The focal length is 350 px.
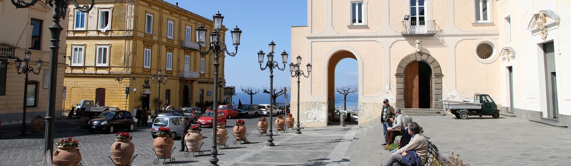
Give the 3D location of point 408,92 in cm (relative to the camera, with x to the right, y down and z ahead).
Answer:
(762, 61, 2197)

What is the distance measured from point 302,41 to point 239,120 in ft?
32.2

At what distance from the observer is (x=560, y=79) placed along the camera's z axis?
44.0 ft

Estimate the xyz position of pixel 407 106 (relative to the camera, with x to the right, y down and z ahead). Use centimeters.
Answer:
(753, 145, 2189)

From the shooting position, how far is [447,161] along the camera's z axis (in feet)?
19.0

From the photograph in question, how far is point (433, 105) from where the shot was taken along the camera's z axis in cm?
2117

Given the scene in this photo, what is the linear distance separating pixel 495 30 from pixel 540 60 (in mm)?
6031

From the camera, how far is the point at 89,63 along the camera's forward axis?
30328mm

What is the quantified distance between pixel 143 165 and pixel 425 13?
18449mm

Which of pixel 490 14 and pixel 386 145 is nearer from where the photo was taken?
pixel 386 145

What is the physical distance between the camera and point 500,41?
20.4m

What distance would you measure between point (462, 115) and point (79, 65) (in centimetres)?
2962

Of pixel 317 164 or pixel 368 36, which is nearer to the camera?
pixel 317 164

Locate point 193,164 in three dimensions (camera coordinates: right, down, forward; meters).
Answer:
(-2.54, 2.27, 9.80)

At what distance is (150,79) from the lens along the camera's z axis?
3241 cm

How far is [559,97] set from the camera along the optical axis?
13477 mm

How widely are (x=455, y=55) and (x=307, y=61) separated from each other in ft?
29.0

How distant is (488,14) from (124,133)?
814 inches

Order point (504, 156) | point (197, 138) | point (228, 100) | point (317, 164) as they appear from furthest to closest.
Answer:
point (228, 100) > point (197, 138) > point (317, 164) > point (504, 156)

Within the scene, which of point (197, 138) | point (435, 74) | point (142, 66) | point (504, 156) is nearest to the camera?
point (504, 156)

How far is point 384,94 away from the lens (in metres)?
21.6

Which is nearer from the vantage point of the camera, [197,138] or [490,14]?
[197,138]

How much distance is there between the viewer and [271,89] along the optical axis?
46.7 ft
